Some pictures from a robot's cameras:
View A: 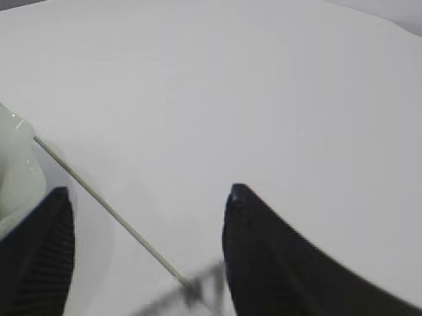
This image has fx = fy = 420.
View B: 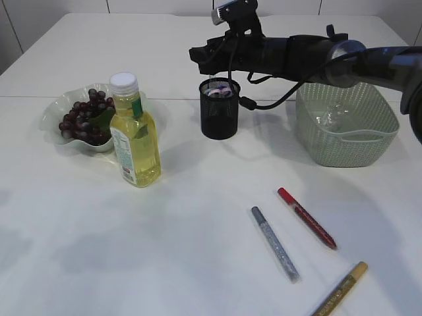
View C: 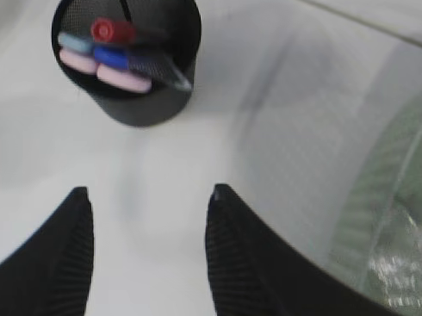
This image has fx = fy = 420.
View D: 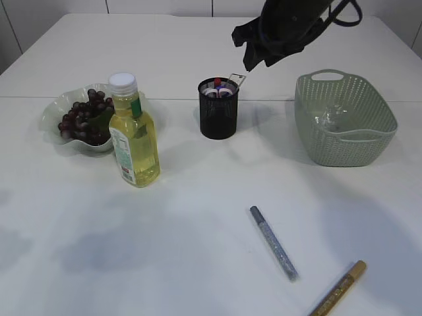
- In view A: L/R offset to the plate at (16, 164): Left 10 centimetres
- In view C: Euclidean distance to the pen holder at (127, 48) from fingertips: 11 centimetres
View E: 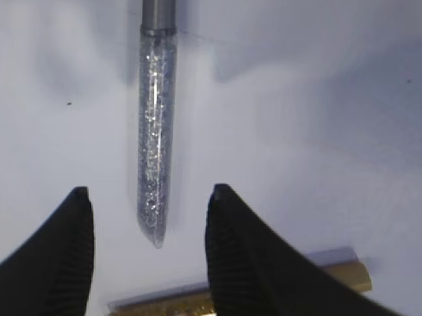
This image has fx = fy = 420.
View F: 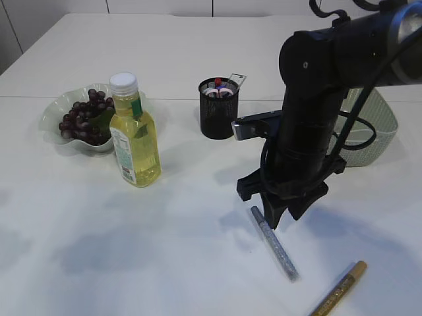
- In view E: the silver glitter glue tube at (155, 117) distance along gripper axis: 5 centimetres
